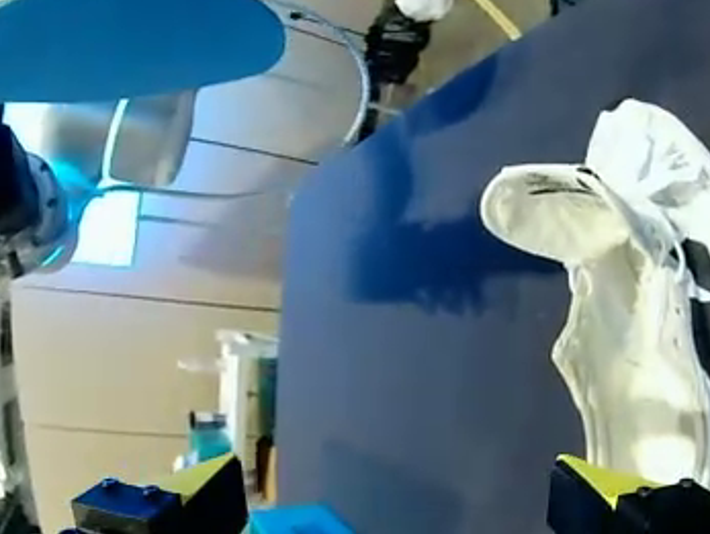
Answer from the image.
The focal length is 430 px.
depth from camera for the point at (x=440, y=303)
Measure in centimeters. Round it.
Roughly 48 centimeters.
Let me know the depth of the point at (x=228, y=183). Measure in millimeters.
Roughly 2172 millimeters.
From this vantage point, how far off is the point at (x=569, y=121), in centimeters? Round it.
Roughly 34 centimeters.
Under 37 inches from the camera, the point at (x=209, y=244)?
No.
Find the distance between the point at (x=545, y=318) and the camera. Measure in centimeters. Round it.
Roughly 34 centimeters.
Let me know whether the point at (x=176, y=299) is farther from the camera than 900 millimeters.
Yes.
